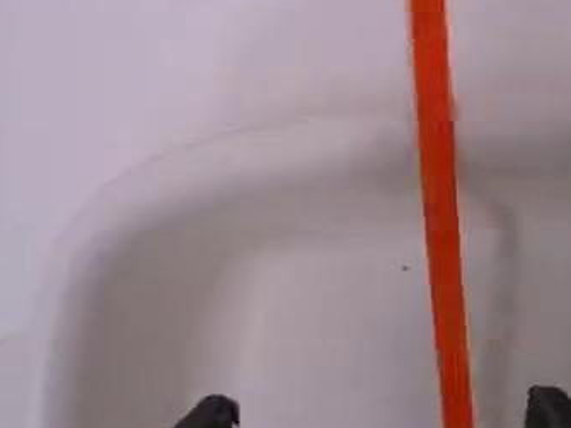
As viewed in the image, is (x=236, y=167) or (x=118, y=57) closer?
(x=236, y=167)

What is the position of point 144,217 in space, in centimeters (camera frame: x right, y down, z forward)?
(-2.9, 0.1, 14.5)

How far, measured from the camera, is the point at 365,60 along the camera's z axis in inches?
6.35

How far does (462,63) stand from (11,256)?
0.150 metres

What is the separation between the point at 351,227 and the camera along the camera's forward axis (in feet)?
0.515

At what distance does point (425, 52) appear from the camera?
15.4 centimetres

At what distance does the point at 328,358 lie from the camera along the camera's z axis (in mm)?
162

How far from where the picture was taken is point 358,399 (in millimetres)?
158

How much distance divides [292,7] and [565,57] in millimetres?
71

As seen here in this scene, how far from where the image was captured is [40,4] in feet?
0.709

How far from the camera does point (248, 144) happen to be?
0.431ft

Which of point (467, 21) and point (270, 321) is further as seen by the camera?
point (270, 321)

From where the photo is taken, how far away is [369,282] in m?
0.157

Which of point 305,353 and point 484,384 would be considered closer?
point 484,384

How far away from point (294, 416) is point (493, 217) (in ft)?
0.230

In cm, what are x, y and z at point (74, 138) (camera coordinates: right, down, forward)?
(-6.2, -2.2, 20.7)

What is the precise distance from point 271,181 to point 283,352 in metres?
0.054

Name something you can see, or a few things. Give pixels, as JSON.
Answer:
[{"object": "tie", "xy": [433, 278]}]
